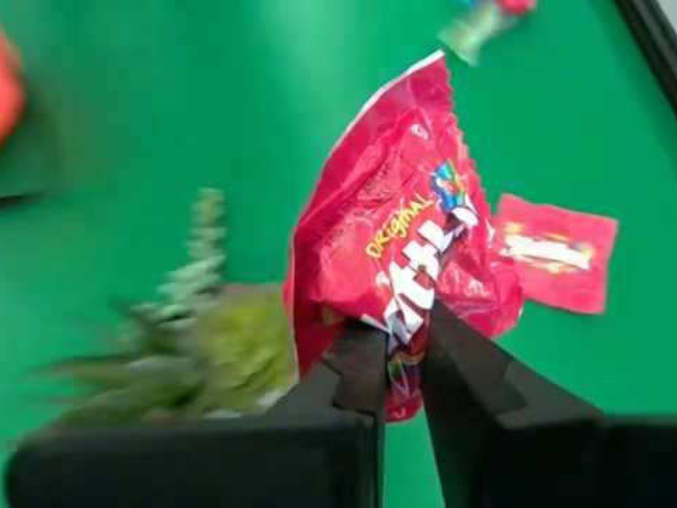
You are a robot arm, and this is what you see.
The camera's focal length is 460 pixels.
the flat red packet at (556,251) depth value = 328 mm
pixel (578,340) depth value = 312 mm
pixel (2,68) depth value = 351 mm
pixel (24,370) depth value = 326 mm
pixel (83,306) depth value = 337 mm
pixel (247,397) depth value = 240 mm
